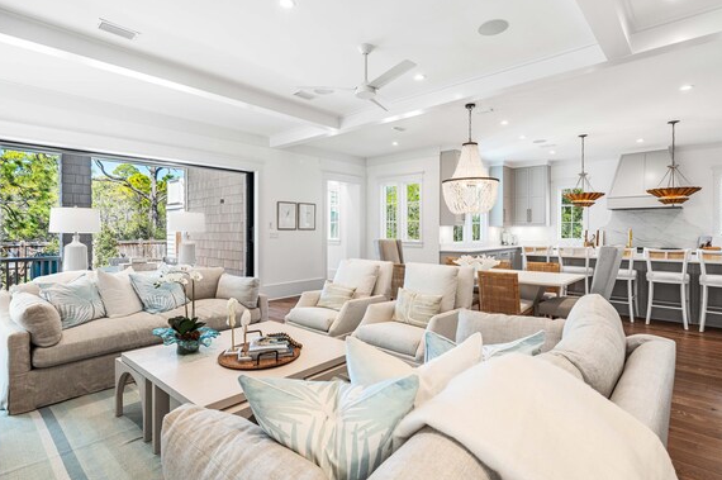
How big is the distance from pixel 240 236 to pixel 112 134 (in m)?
2.51

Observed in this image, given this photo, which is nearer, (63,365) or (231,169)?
(63,365)

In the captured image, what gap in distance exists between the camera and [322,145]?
6974 mm

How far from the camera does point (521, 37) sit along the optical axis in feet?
10.2

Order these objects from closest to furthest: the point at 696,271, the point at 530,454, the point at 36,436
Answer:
the point at 530,454 → the point at 36,436 → the point at 696,271

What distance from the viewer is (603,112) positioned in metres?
4.97

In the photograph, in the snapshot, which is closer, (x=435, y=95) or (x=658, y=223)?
(x=435, y=95)

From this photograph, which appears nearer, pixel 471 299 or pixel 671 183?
pixel 471 299

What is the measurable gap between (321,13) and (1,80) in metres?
3.65

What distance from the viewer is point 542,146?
7.05 metres

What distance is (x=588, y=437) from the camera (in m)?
0.76

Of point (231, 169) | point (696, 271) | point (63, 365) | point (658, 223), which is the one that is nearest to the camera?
point (63, 365)

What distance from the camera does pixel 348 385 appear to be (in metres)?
1.01

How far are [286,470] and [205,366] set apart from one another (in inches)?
70.3

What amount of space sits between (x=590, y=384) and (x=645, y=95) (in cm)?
468

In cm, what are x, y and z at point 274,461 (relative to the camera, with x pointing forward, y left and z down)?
(75, 17, 43)

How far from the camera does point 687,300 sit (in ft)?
15.4

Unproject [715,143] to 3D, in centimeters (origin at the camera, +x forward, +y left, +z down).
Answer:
(675, -651, -177)

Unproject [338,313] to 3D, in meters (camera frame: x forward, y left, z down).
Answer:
(3.54, 0.20, 0.68)

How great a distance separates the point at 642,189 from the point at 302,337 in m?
7.55

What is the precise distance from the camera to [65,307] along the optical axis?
3.04 metres

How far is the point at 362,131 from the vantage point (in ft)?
19.5

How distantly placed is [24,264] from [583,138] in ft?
28.5
